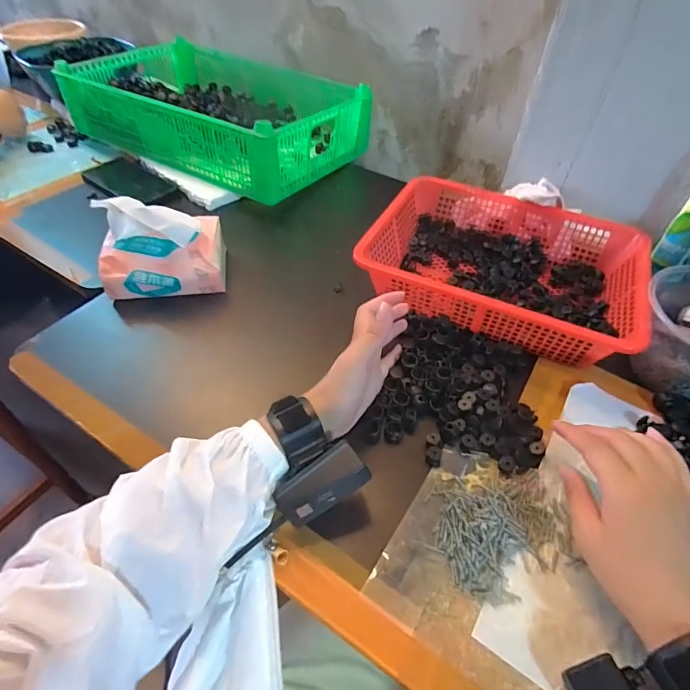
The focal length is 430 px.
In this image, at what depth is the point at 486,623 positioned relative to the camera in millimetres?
304

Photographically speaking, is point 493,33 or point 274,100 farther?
point 274,100

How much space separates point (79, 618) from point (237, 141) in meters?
0.58

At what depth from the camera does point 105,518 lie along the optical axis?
281 millimetres

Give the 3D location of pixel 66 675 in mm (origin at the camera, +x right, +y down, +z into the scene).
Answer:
(-143, 170, 222)

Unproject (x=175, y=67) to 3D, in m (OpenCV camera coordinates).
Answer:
(-0.350, -0.573, 0.888)

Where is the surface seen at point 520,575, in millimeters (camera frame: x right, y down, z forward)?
(133, 174, 324)

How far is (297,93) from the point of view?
811 mm

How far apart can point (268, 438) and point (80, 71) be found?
803 millimetres

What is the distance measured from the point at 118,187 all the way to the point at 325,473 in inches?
28.14

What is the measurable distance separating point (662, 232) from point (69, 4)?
1.42 metres

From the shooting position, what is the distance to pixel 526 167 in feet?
2.04

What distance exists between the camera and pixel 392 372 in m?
0.45

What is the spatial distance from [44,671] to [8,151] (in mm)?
901

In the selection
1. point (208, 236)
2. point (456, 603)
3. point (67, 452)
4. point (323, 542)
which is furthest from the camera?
point (67, 452)

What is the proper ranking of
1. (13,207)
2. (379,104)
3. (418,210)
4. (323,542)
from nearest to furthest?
(323,542)
(418,210)
(13,207)
(379,104)

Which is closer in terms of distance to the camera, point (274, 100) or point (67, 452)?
point (274, 100)

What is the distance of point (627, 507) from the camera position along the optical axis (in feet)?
0.93

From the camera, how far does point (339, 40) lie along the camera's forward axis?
0.77 metres

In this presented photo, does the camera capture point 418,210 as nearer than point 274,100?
Yes

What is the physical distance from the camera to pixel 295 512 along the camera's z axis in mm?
317

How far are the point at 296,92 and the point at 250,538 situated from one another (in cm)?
79.2

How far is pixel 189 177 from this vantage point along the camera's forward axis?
695mm
